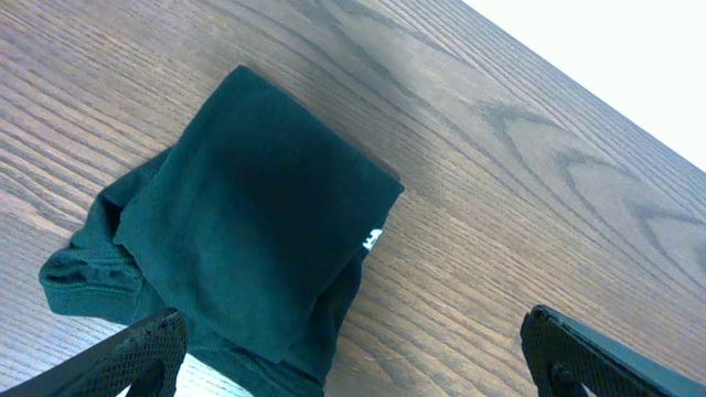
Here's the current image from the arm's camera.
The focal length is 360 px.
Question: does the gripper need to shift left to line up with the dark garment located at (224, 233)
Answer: Yes.

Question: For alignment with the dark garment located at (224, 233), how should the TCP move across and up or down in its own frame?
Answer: Left by 8.0 centimeters, down by 4.3 centimeters.

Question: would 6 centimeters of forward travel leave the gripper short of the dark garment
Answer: Yes.

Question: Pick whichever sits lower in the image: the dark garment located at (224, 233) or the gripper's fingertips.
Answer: The gripper's fingertips.

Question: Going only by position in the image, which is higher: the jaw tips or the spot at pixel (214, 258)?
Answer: The spot at pixel (214, 258).

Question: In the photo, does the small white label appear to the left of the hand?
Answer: No.

